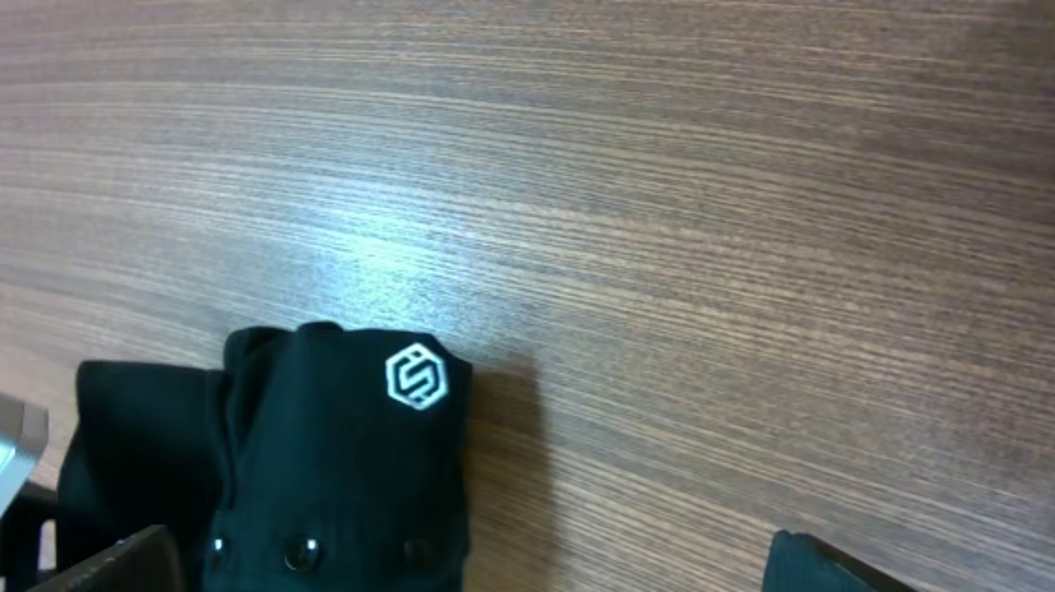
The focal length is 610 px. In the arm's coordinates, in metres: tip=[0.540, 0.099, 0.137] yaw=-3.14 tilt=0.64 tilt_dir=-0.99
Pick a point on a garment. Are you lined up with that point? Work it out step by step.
Garment: at (345, 428)
Where the gripper would land if lowered straight down: (634, 463)
Gap right in the image ≈ -0.086 m
Gap up in the image ≈ 0.013 m
Image right, in the arm's axes = (cos(yaw), sin(yaw)) = (cos(-3.14), sin(-3.14)) = (-1.000, -0.002)
Image up, in the arm's axes = (-sin(yaw), cos(yaw)) = (0.002, -1.000)
Move = gap right × image right + gap up × image up = -0.086 × (-1.000, -0.002) + 0.013 × (0.002, -1.000) = (0.086, -0.013) m
New position = tip + move = (0.540, 0.099) + (0.086, -0.013) = (0.626, 0.086) m
Distance to move = √(0.086² + (-0.013)²) = 0.087 m
Lined up (within 0.02 m)? 0.087 ≥ 0.02, so no
